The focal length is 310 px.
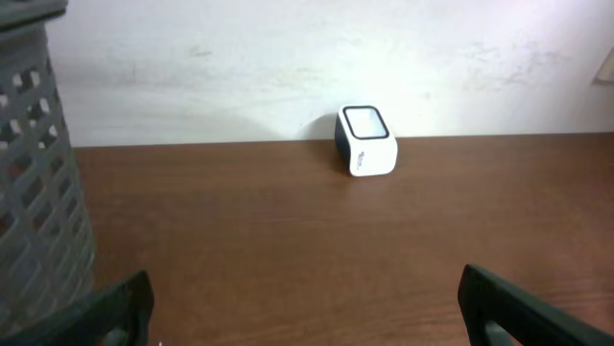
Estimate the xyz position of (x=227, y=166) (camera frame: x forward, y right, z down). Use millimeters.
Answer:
(556, -143, -13)

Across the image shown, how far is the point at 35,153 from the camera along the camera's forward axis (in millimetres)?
211

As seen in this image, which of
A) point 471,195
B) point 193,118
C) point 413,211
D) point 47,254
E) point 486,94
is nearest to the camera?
point 47,254

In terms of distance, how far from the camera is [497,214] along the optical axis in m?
0.511

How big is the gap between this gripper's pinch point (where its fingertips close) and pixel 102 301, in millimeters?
53

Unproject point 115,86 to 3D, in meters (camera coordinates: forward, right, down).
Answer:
(0.533, -0.332, -0.150)

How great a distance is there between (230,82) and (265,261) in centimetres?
33.9

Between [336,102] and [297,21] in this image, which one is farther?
[336,102]

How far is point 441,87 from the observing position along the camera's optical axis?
0.661 metres

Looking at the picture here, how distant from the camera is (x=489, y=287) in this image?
7.9 cm

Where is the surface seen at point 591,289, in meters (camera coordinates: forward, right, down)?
(0.401, 0.368, 0.150)

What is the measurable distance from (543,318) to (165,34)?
1.905 feet

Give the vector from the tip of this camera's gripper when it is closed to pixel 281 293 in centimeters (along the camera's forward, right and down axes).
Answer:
(26.5, -3.0, 10.4)

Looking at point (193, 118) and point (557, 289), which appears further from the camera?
point (193, 118)

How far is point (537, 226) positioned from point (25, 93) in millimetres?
639

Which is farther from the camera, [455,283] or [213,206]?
[213,206]

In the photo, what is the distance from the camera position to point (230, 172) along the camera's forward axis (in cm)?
54.3

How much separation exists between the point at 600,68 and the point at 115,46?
100.7 centimetres

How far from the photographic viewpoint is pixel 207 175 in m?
0.530

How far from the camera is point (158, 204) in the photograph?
1.516 ft

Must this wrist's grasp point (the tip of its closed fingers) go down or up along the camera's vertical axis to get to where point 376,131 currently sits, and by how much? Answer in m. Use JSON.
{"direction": "up", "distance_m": 0.111}

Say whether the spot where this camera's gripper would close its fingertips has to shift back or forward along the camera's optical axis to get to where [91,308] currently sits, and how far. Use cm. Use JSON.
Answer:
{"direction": "back", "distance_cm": 2.4}

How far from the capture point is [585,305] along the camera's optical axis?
0.381 m

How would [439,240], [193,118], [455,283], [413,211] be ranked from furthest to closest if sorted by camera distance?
[193,118] → [413,211] → [439,240] → [455,283]

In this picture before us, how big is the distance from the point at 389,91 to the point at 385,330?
0.464 metres

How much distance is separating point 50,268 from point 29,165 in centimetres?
8.4

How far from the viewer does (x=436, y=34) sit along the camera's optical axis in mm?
593
